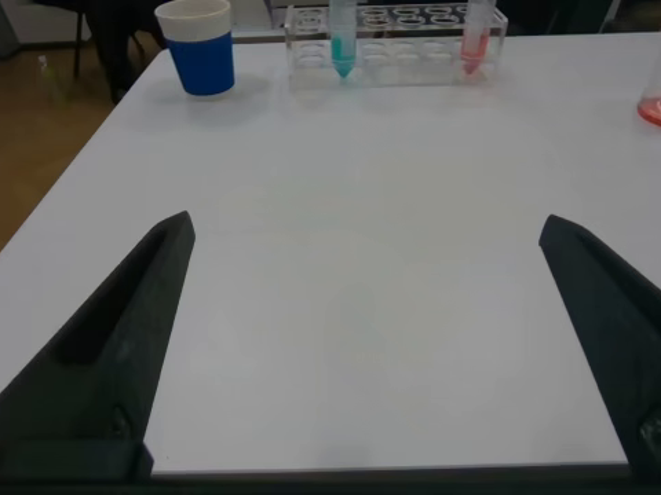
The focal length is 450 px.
(1) What's the camera's distance to the spot at pixel column 307, row 79 in cm?
Solution: 51.4 centimetres
(2) What's the distance to the spot at pixel column 607, row 435 from the camera position in cm?
Solution: 21.9 centimetres
(3) What's the distance from my viewpoint to the spot at pixel column 66, row 255 in cm?
Solution: 32.4 centimetres
